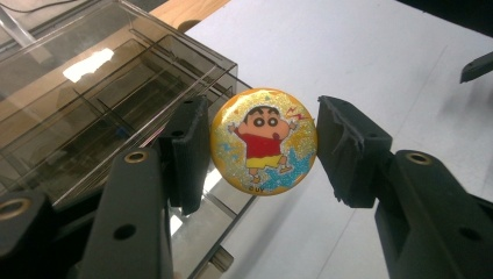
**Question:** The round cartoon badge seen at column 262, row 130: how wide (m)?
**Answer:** Somewhere near 0.039 metres.

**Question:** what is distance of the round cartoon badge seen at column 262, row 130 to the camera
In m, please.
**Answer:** I'd estimate 0.092 metres.

